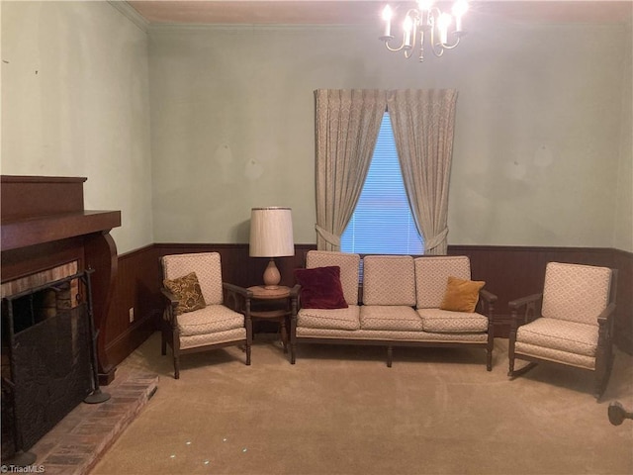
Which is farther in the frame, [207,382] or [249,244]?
[249,244]

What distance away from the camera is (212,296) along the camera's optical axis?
184 inches

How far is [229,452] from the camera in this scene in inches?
116

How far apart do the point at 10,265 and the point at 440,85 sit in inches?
158

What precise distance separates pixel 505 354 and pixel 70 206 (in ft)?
12.4

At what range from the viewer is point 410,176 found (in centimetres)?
506

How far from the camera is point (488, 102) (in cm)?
500

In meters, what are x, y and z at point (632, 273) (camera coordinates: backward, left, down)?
(-4.66, -2.88, 0.33)

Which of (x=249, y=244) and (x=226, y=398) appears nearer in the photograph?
(x=226, y=398)

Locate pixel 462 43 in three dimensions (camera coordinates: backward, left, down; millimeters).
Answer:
(-4957, -1415, -1885)

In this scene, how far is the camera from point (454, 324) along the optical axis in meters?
4.22

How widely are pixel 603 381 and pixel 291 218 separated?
2.90m

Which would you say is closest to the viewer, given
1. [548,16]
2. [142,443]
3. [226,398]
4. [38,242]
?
[38,242]

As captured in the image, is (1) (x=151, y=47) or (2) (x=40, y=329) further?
(1) (x=151, y=47)

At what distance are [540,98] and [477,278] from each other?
6.11 ft

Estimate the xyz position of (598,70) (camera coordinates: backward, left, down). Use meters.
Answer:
(-4.91, -2.71, -1.60)

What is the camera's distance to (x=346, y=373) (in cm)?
416

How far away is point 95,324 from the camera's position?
3504 millimetres

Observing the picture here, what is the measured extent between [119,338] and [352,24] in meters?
3.61

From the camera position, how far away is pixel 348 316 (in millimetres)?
4348

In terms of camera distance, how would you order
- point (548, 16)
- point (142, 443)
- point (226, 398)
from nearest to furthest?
point (142, 443)
point (226, 398)
point (548, 16)

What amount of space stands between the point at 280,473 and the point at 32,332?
1525 mm

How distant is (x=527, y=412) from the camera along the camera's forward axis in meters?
3.48
